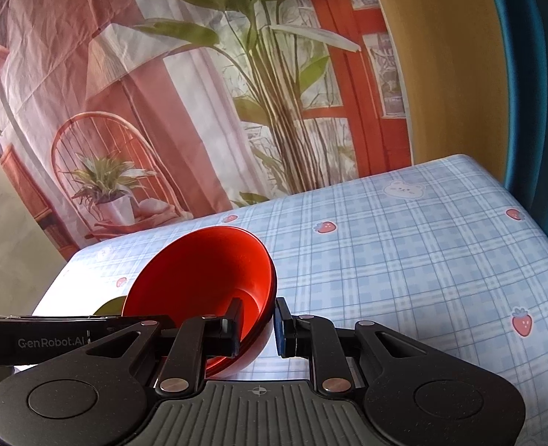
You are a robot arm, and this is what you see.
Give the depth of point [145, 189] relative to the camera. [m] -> 0.617 m
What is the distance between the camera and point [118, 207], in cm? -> 65.8 cm
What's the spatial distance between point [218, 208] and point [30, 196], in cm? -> 75.8 cm
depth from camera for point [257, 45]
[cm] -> 39.1 cm
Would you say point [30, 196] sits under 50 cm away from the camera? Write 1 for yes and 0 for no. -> 0
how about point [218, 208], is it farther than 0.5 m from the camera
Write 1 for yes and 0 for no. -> 1
